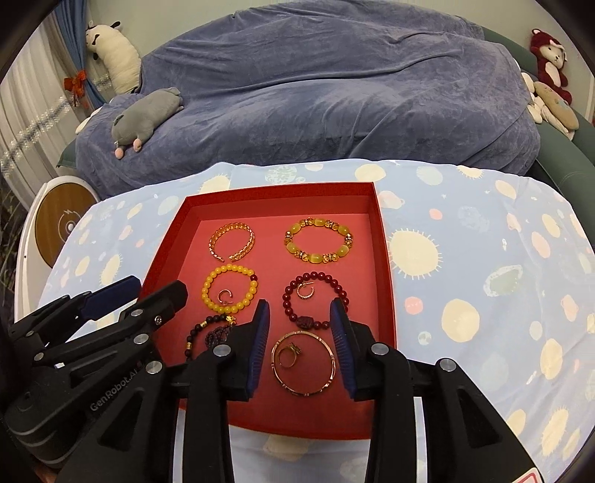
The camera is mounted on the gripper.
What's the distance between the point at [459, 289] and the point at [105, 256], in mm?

about 552 millimeters

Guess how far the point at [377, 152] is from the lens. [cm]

about 71.3 centimeters

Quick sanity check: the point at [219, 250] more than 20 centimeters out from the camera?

yes

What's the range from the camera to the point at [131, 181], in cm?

about 83.0 centimeters

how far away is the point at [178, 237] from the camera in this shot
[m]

about 0.270 meters

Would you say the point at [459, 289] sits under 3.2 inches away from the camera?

no

